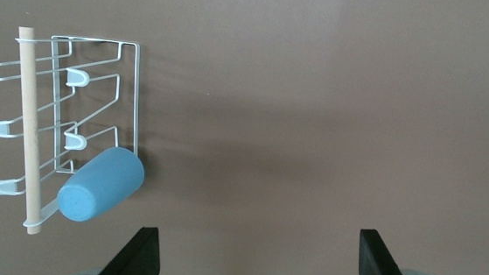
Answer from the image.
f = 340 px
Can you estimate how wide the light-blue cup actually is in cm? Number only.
7.0
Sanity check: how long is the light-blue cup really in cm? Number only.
12.6
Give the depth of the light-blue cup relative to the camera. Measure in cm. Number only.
47.8
